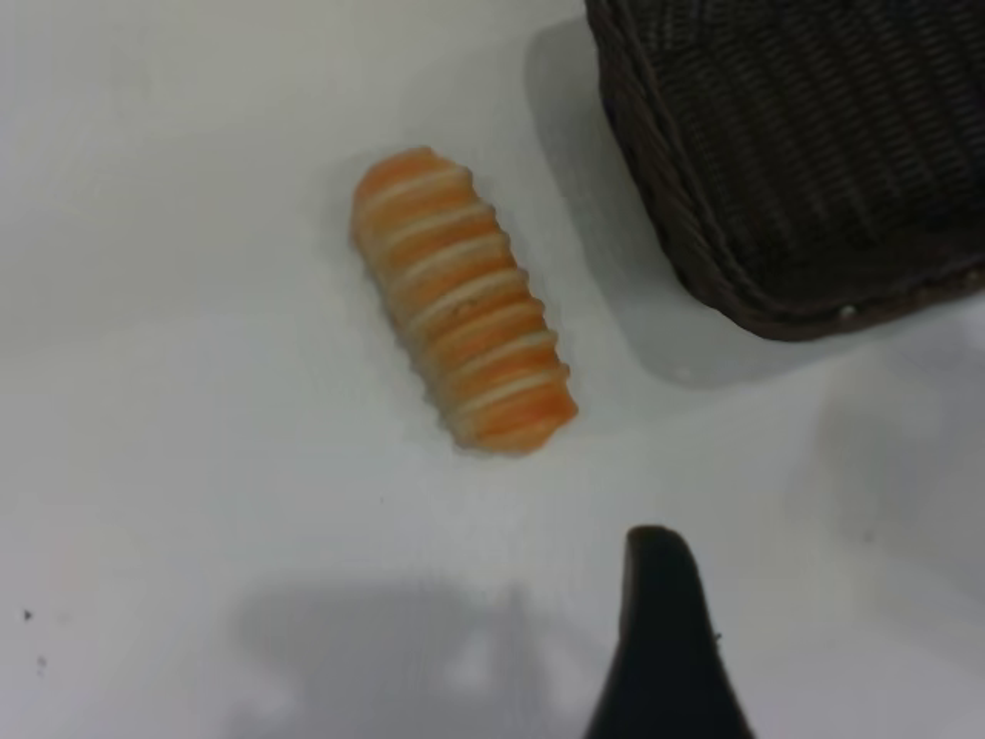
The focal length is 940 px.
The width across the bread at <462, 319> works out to 66 mm.
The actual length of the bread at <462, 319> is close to 149 mm.
